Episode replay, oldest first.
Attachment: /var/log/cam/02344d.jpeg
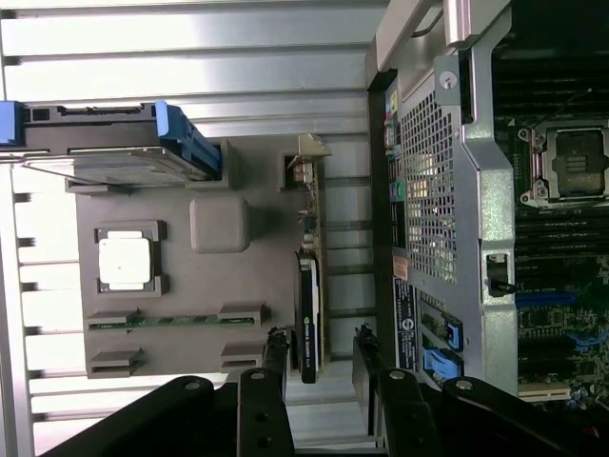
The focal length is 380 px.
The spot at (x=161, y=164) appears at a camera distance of 8.4 inches.
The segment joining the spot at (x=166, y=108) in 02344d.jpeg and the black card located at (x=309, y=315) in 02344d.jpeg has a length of 6.2 inches.
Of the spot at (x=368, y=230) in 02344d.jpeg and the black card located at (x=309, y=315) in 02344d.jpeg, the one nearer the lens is the black card located at (x=309, y=315) in 02344d.jpeg.
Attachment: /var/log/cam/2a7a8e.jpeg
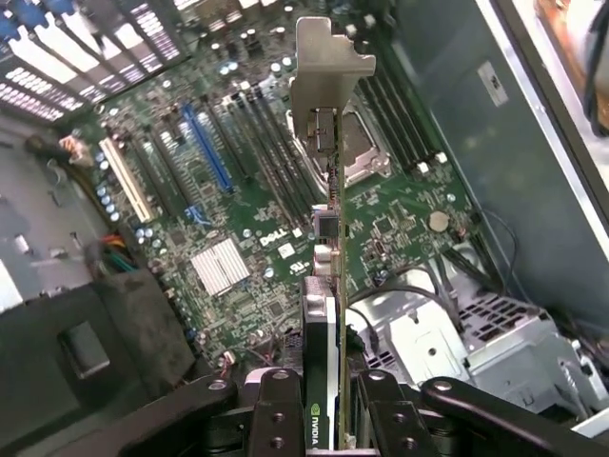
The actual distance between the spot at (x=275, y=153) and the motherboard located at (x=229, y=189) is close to 2.2 inches.
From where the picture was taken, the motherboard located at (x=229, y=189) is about 14.4 inches away.
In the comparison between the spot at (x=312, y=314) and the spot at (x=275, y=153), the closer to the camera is the spot at (x=312, y=314).
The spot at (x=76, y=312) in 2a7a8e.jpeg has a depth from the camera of 9.3 inches.
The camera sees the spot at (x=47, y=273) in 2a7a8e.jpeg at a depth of 9.9 inches.
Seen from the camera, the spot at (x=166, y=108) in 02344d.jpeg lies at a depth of 6.6 inches.
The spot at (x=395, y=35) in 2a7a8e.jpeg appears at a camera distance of 14.2 inches.
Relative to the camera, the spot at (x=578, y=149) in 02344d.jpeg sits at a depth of 12.6 inches.
